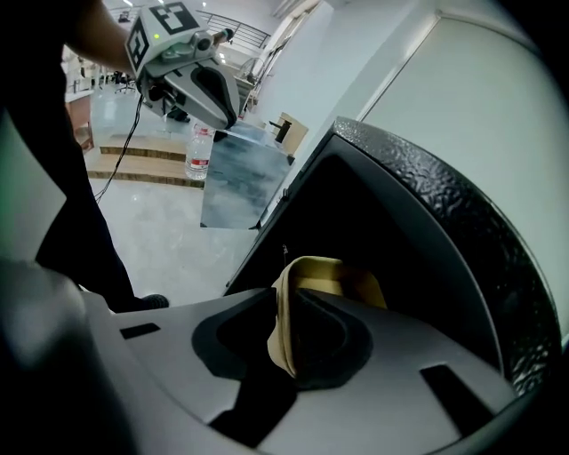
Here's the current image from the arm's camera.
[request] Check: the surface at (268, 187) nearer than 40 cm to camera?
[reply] No.
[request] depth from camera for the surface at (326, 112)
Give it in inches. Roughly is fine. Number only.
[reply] 26
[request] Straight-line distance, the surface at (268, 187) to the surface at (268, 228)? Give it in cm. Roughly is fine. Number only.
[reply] 84
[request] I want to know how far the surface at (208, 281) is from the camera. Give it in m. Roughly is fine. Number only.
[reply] 0.87
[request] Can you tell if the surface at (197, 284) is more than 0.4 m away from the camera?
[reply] Yes.
